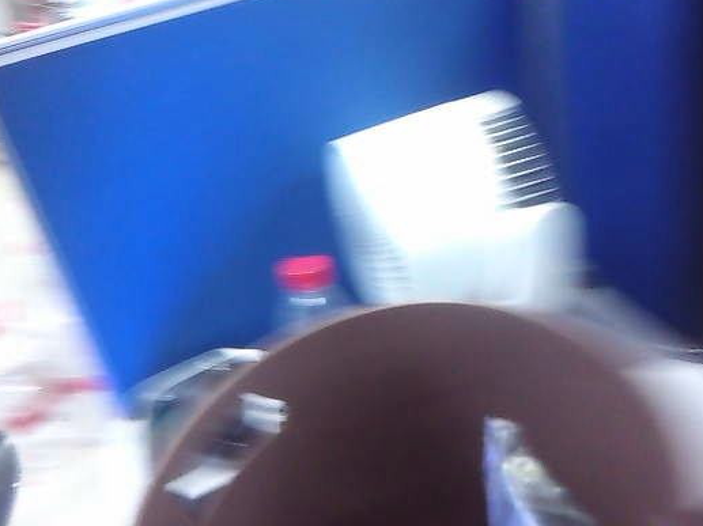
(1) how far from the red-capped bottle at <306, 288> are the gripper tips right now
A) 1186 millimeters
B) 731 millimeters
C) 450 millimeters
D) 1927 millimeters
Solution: C
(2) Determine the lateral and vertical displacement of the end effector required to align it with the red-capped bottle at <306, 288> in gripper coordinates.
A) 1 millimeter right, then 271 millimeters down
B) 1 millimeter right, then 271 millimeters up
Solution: A
